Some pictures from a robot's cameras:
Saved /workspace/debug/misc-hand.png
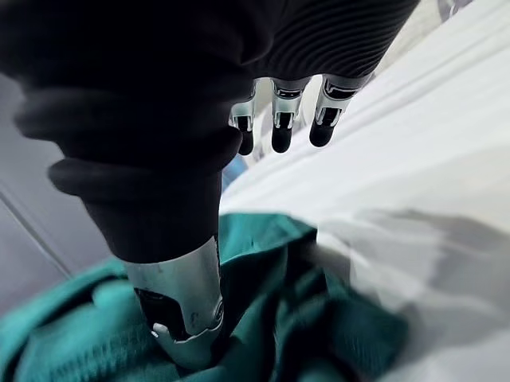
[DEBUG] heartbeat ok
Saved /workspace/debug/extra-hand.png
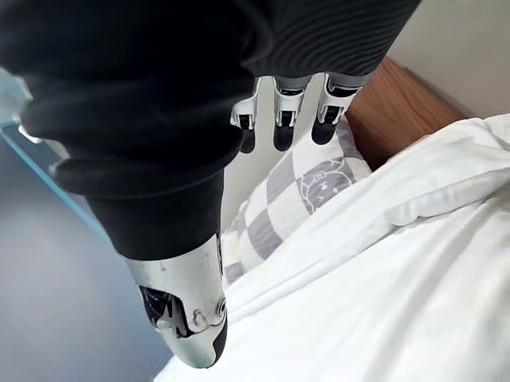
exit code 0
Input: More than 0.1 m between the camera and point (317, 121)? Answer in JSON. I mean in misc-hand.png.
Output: {"answer": true}
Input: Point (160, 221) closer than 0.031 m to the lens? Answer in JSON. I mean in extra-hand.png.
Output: {"answer": false}
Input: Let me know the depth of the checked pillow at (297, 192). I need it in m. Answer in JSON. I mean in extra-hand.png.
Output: {"answer_m": 0.623}
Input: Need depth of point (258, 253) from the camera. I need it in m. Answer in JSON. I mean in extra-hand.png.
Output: {"answer_m": 0.735}
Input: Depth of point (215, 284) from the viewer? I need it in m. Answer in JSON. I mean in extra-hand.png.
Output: {"answer_m": 0.081}
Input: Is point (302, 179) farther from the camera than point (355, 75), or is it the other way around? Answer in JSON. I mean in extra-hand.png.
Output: {"answer": "point (302, 179)"}
